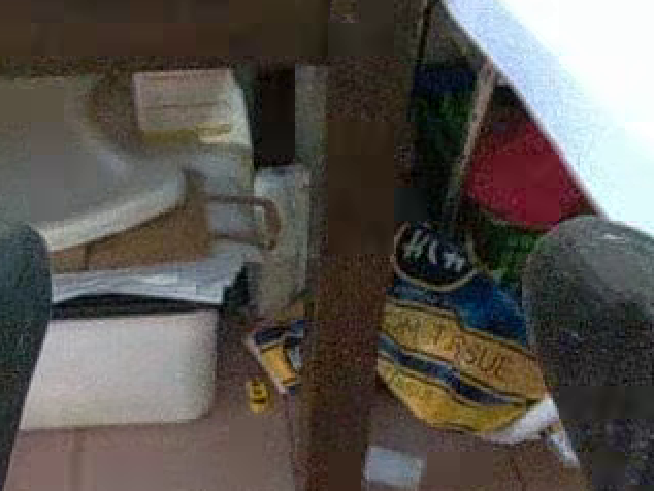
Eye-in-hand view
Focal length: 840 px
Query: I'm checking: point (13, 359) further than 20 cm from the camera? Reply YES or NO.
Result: NO.
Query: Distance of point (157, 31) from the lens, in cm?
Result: Approximately 53.0 cm.
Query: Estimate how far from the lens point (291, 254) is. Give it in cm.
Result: Approximately 104.6 cm.
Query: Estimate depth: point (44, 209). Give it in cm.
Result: Approximately 95.3 cm.
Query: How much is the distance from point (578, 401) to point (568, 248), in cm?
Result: Approximately 1.7 cm.
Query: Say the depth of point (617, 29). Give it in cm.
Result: Approximately 40.4 cm.
